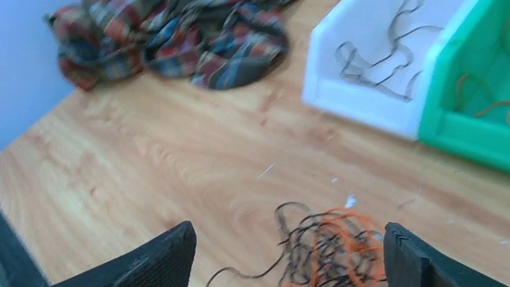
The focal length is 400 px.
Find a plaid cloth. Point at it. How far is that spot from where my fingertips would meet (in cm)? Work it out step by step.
Where the fingertips would meet: pixel (290, 234), depth ≈ 14.9 cm
Plaid cloth: pixel (180, 19), depth ≈ 48.4 cm
Ahead = object depth - fingertip depth = 48.4 - 14.9 = 33.5 cm
Right of the fingertips ≈ -14.7 cm
Down from the fingertips ≈ -21.8 cm
Total distance = √(ahead² + right² + down²) = √(33.5² + (-14.7)² + (-21.8)²) = 42.6 cm
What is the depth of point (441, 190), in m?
0.318
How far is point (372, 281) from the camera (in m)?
0.291
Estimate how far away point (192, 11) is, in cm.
47.6
